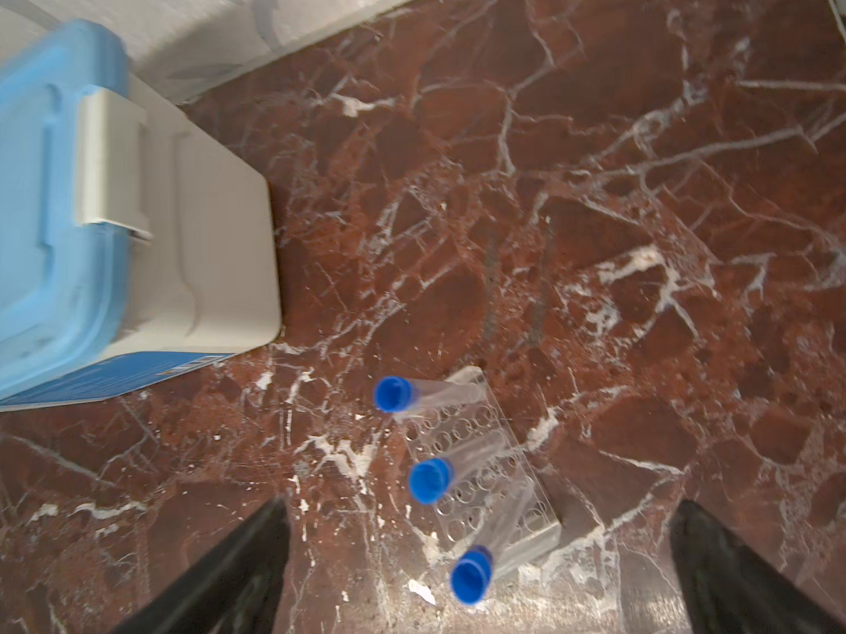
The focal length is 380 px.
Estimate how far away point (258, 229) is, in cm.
39.8
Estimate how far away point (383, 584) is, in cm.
32.8
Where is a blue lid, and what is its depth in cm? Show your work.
Location: (36, 271)
Endpoints: (38, 41), (38, 383)
Span in the image = 383 - 41 = 342 px
Actual span ~ 23.9 cm
Depth = focal length * actual span / span in the image = 380 * 23.9 / 342 = 26.6 cm
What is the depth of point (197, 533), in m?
0.391
